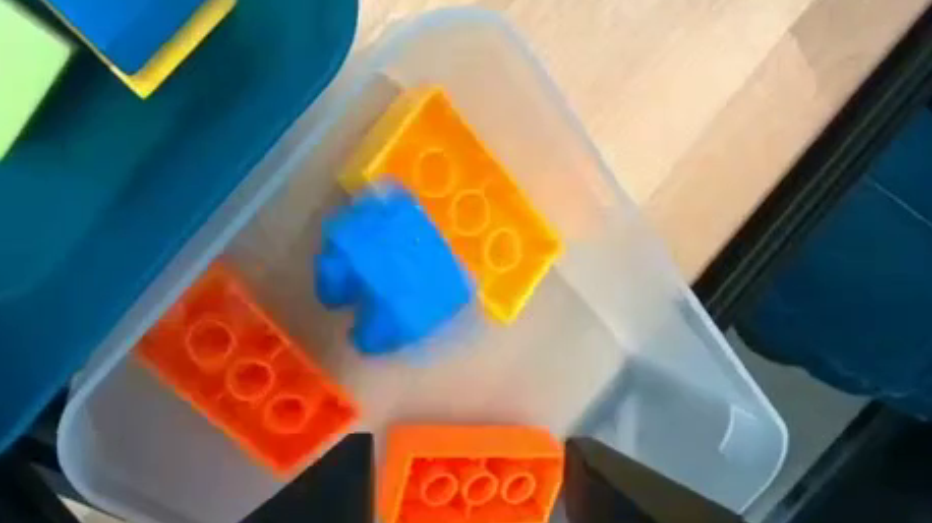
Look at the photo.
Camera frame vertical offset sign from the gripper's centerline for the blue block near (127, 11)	Up
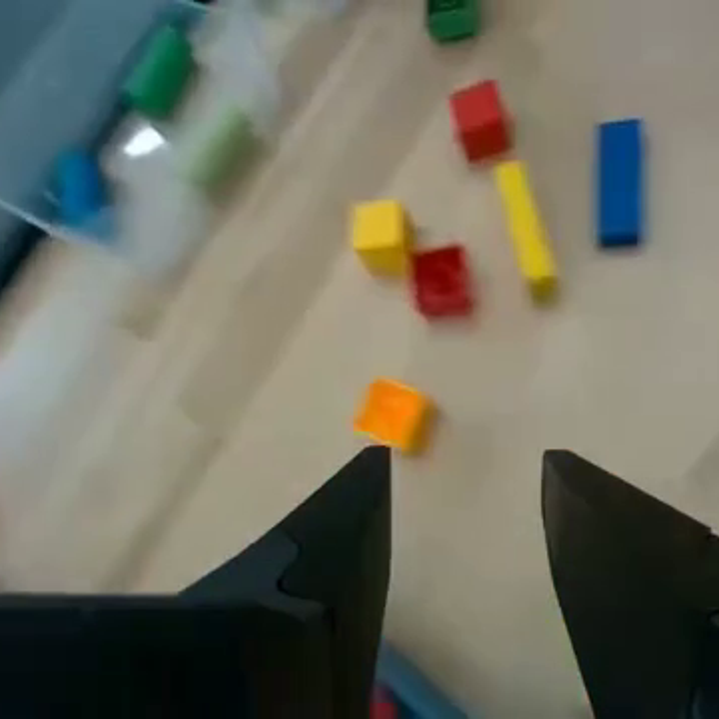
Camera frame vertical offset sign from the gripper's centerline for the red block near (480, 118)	Up
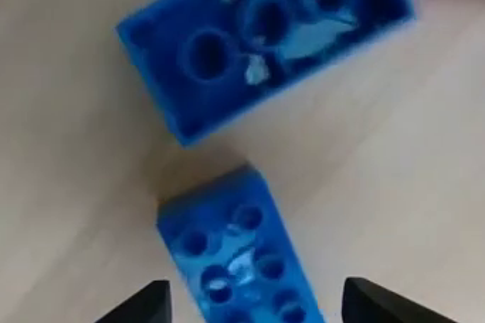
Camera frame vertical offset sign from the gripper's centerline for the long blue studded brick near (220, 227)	Up
